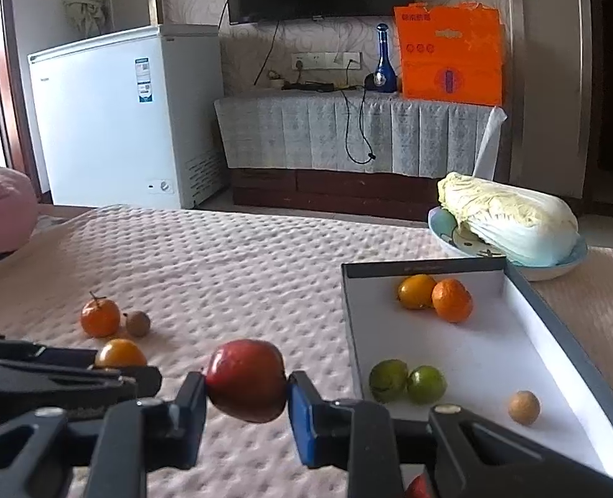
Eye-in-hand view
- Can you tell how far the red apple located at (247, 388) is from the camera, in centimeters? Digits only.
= 12.6
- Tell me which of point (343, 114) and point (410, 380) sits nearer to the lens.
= point (410, 380)
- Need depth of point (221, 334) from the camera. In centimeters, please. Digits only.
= 40.9
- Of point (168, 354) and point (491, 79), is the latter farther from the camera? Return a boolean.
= true
